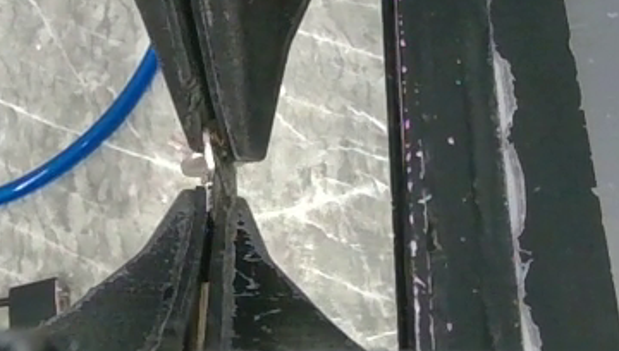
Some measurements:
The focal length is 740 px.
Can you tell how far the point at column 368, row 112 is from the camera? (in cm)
It's 50 cm away.
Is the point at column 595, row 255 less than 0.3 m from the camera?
no
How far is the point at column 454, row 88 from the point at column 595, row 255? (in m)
Best guess: 0.14 m.
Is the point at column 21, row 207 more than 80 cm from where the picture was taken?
no
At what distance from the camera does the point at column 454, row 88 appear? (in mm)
506 mm from the camera.
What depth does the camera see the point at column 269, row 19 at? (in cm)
Its depth is about 16 cm.
